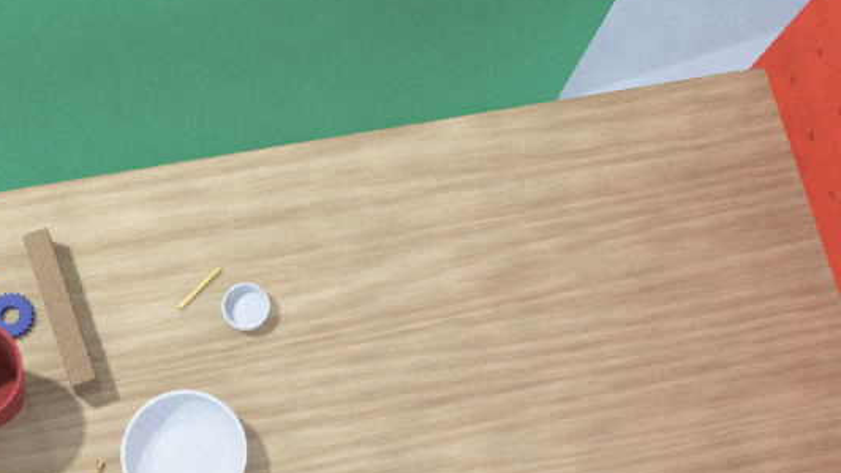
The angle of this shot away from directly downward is 20 degrees.
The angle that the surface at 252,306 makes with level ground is 1 degree.
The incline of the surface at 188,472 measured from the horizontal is 0 degrees.
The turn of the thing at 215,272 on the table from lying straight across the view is 49 degrees.
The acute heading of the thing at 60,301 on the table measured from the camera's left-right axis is 68 degrees.
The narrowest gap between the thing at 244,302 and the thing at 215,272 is 20 mm.
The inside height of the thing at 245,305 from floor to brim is 14 mm.
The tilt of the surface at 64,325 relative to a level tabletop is 0 degrees.
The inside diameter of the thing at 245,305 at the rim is 35 mm.
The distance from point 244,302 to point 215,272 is 35 mm.
